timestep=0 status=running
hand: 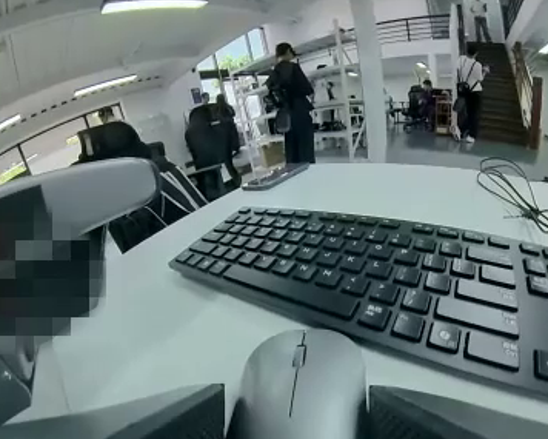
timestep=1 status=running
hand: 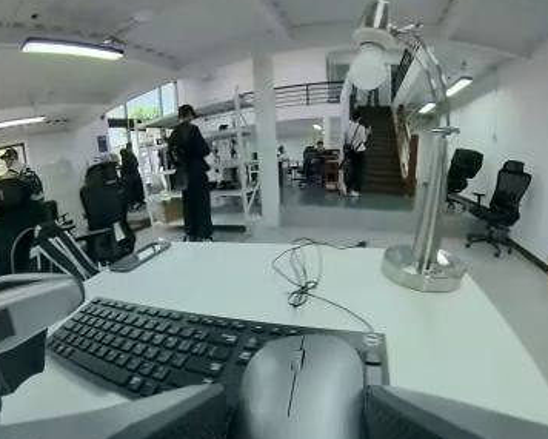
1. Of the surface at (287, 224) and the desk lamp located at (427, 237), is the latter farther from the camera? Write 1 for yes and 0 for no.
0
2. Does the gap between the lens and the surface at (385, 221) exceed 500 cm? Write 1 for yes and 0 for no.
0
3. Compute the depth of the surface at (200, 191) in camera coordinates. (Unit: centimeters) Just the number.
278.6
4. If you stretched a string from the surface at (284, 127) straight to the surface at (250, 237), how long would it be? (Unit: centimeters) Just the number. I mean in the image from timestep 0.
264.8
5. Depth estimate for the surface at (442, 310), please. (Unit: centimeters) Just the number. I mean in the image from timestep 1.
27.2
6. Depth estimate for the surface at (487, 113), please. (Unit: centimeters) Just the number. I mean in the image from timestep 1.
317.9
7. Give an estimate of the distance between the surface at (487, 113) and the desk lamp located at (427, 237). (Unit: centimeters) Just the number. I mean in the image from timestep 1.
490.5
